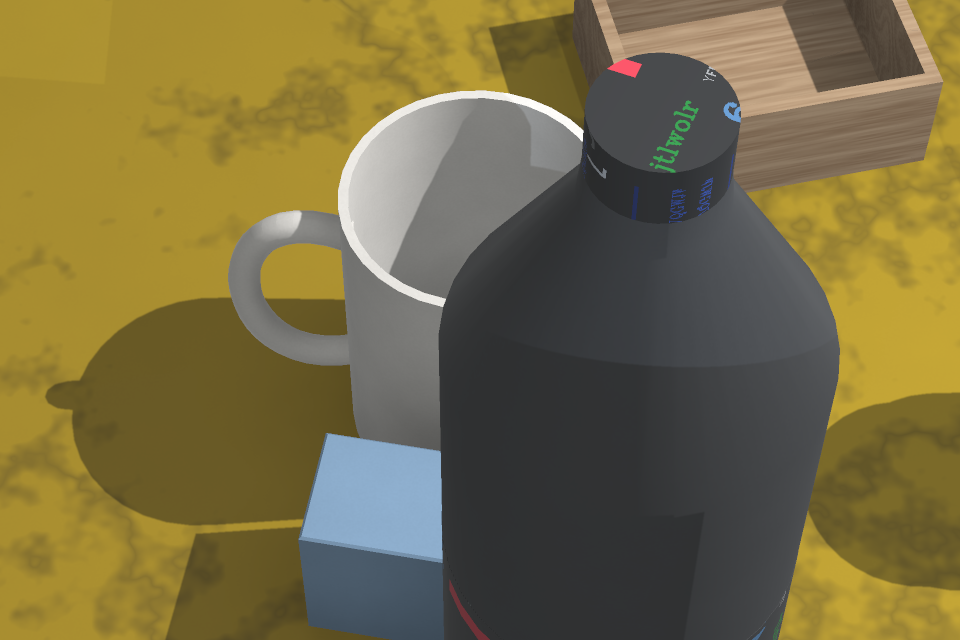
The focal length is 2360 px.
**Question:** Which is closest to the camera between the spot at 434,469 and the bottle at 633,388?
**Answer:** the bottle at 633,388

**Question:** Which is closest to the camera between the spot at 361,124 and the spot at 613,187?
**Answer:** the spot at 613,187

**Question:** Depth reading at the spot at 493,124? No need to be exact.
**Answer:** about 0.72 meters

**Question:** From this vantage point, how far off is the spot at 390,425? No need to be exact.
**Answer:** about 0.74 meters

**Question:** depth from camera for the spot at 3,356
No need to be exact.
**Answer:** about 0.79 meters

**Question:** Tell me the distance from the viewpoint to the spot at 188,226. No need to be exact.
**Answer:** about 0.83 meters

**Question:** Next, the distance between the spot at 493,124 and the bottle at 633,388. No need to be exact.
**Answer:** about 0.26 meters

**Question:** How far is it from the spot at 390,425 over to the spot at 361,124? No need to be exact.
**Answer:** about 0.15 meters

